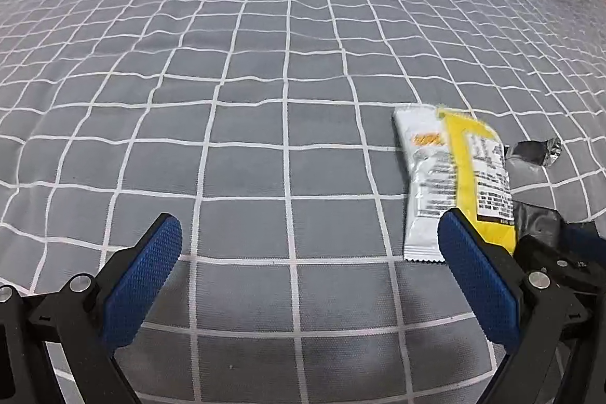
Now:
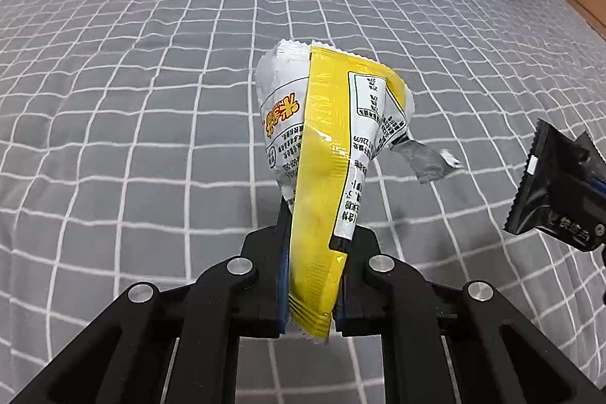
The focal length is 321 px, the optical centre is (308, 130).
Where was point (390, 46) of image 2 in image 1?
[457, 52]
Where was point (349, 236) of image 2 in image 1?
moved
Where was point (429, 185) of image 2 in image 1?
hidden
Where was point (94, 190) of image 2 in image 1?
[65, 256]
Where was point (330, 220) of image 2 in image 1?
moved
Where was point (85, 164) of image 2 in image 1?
[56, 216]
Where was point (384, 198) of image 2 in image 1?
hidden
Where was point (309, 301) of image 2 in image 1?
moved
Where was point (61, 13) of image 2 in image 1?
[59, 8]
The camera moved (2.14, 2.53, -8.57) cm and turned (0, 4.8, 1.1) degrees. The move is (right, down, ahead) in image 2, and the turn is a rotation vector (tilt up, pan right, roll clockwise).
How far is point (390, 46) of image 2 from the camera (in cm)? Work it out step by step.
In image 1: (457, 52)
Lens distortion: too large to triangulate
Depth by eye: about 40.5 cm
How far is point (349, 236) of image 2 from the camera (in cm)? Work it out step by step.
In image 1: it moved, so can't triangulate
Depth by eye: about 8.0 cm
